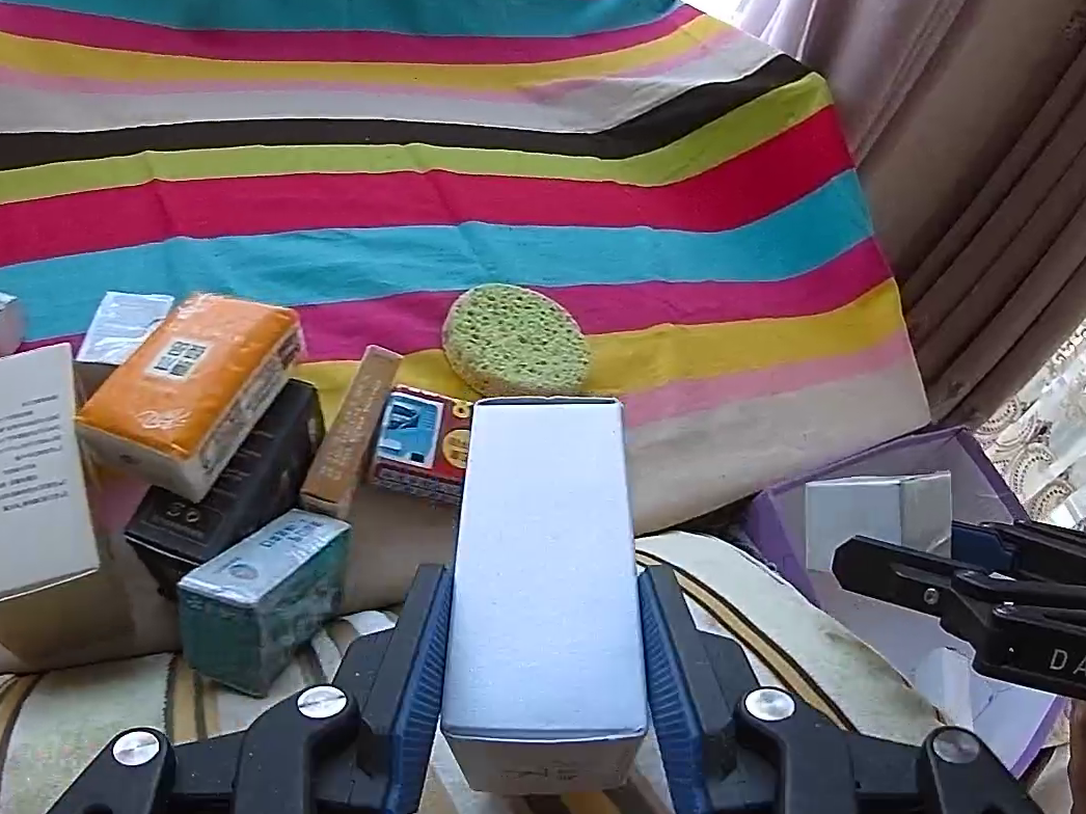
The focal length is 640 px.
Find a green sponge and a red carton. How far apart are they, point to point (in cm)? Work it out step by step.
Green sponge: pixel (509, 340), depth ~ 31.5 cm
Red carton: pixel (423, 442), depth ~ 24.2 cm
Offset across the image ~ 5.6 cm
Depth offset = 31.5 - 24.2 = 7.3 cm
Straight-line distance = sqrt(offset across the image**2 + depth offset**2) = sqrt(5.6**2 + 7.3**2) = 9.2 cm
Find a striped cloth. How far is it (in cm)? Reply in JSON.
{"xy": [353, 119], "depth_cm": 44.1}
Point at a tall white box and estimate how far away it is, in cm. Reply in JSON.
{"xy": [543, 692], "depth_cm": 10.0}
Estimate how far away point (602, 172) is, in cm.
51.7
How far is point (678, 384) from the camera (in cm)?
36.3
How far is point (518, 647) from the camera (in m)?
0.106
